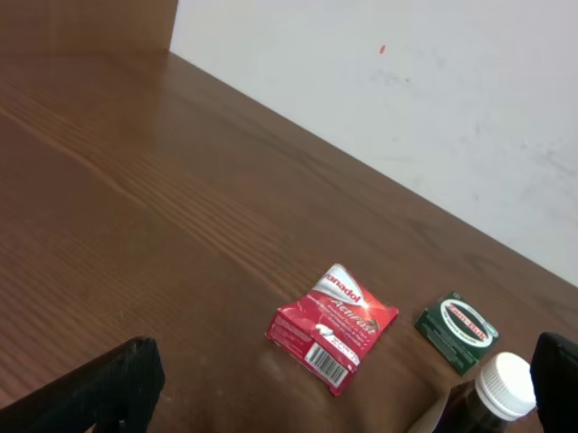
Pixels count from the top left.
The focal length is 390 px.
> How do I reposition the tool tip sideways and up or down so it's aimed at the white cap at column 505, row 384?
right: 3.5 inches / down: 3.7 inches
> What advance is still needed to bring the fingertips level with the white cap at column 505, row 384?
2.9 inches
